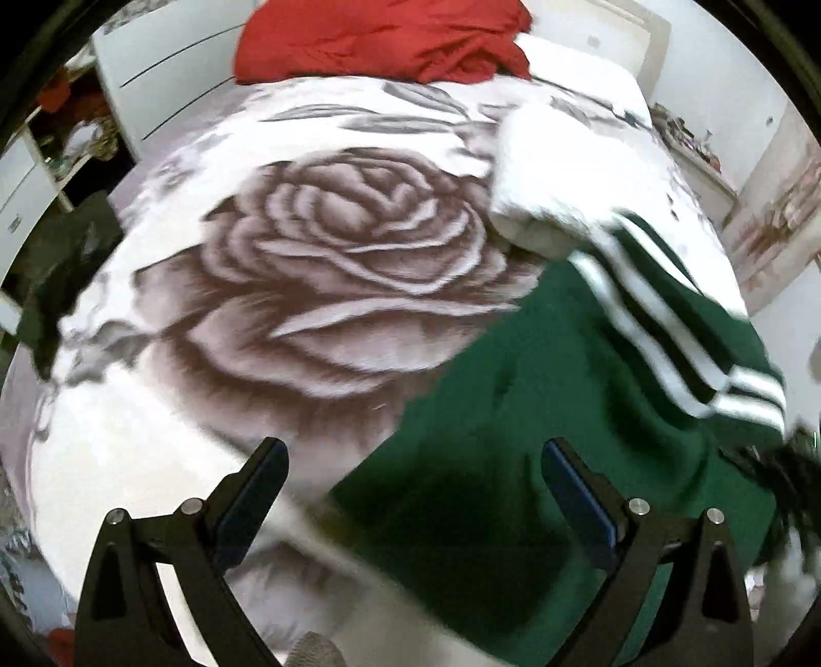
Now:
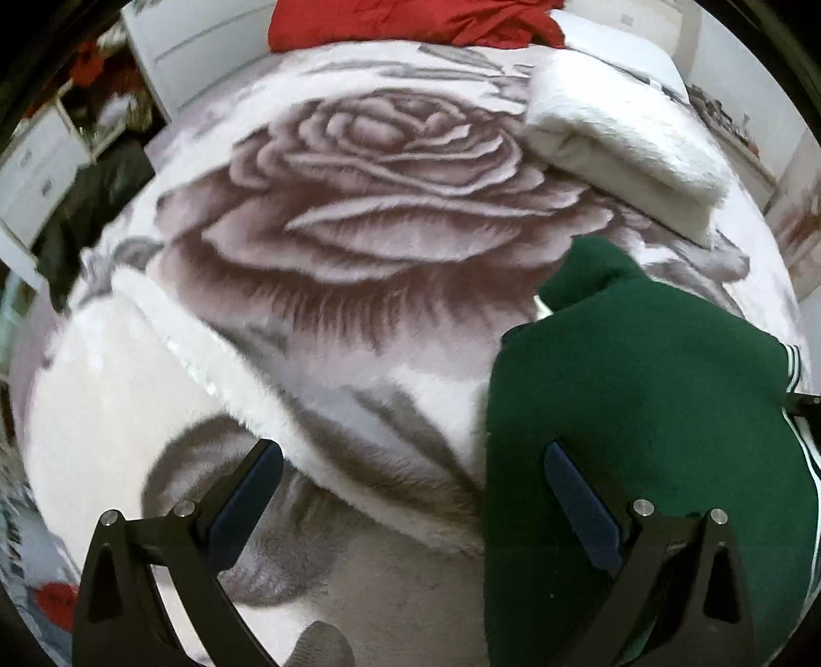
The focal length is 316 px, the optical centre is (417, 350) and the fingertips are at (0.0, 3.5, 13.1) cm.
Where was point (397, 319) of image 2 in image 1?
[381, 431]
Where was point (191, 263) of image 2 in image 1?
[185, 369]
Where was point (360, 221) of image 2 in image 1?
[340, 330]
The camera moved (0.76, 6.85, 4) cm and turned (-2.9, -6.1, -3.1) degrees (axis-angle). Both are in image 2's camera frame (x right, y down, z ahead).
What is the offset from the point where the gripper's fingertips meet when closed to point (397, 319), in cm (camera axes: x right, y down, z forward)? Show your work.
Match in image 1: (381, 431)
Lens distortion: small
Corrected for the turn = (381, 431) rotated by (2.9, 6.1, 3.1) degrees = (411, 413)
Shift in y = 413 - 319 = 94 px
Pixels from centre = 413 - 350 = 63 px
Depth = (focal length × move down - pixels from centre × move ahead) / shift = (316 × 6.85 - 63 × 4) / 94 = (2164.6 - 252) / 94 = 1912.6 / 94 = 20.3 cm
Right of the camera = (x - centre x) × depth / focal length = (397 - 417) × 20.3 / 316 = -1.3 cm
Down from the camera = (y - centre y) × depth / focal length = (319 - 350) × 20.3 / 316 = -2.0 cm
Offset = (right, down, depth) - fingertips = (-1.3, -2.0, 20.3) - (0.0, 3.5, 13.1) = (-1.3, -5.5, 7.2) cm
Between the fingers? no
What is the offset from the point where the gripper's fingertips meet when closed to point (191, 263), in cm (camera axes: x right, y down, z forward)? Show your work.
Match in image 1: (185, 369)
Lens distortion: too large to triangulate
Depth ≈ 21.8 cm
Right of the camera ≈ -20.0 cm
Down from the camera ≈ -7.7 cm
Offset = (right, down, depth) - fingertips = (-20.0, -7.7, 21.8) - (0.0, 3.5, 13.1) = (-20.0, -11.2, 8.7) cm
Between the fingers? no
